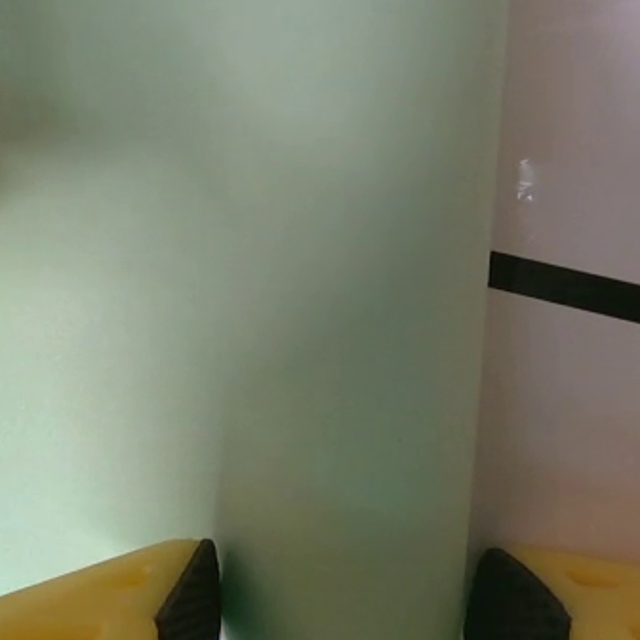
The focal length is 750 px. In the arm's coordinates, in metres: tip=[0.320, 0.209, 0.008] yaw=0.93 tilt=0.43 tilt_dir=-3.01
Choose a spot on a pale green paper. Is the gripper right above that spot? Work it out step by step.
Pale green paper: pixel (189, 65)
Spot straight below the gripper: (360, 575)
Error right in the picture ≈ -0.019 m
Error up in the picture ≈ 0.062 m
Picture right, in the arm's axes = (cos(yaw), sin(yaw)) = (cos(0.93), sin(0.93)) = (0.598, 0.802)
Picture up, in the arm's axes = (-sin(yaw), cos(yaw)) = (-0.802, 0.598)
Move = error right · picture right + error up · picture up = -0.019 · (0.598, 0.802) + 0.062 · (-0.802, 0.598) = (-0.061, 0.022) m
Target = tip + move = (0.320, 0.209) + (-0.061, 0.022) = (0.259, 0.231) m
Length of the move = √((-0.061)² + 0.022²) = 0.065 m
Lined up (within 0.02 m)? 0.065 ≥ 0.02, so no
